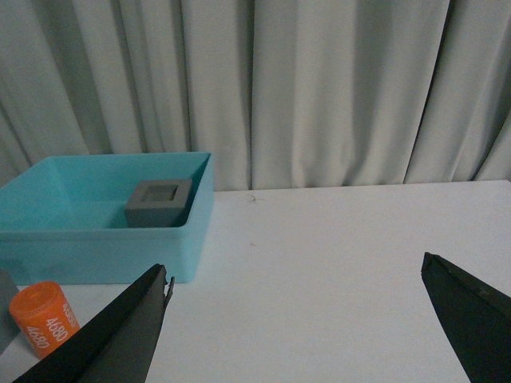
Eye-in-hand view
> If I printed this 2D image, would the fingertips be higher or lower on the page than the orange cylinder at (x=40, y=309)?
Higher.
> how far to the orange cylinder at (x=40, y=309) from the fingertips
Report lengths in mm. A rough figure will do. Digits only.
326
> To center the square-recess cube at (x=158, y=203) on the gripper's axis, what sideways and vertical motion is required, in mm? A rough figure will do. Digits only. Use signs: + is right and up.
(-156, -180)
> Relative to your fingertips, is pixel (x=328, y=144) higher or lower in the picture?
Higher.
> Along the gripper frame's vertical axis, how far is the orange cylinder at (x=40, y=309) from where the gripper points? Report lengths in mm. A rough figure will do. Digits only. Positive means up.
-189
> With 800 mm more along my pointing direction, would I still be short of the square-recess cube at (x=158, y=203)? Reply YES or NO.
NO.
